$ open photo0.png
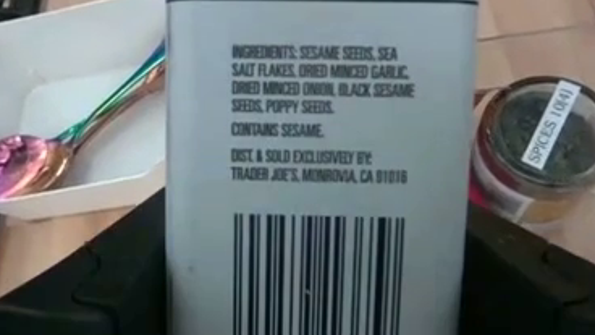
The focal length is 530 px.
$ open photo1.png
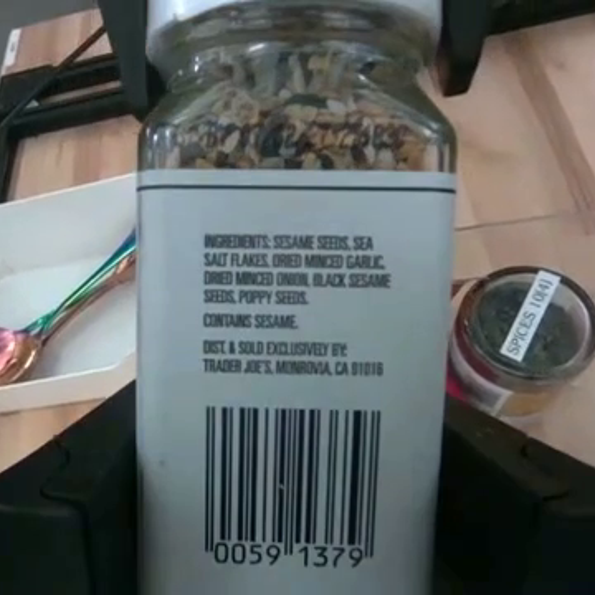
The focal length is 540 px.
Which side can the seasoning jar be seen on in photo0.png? right
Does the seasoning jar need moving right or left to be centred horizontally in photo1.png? left
